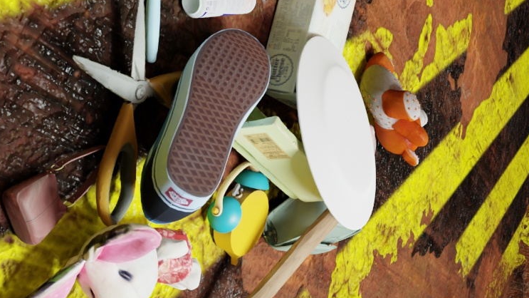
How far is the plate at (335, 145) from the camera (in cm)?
80.6
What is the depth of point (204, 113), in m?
0.62
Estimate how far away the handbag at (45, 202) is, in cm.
57.7
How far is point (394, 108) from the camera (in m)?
1.03
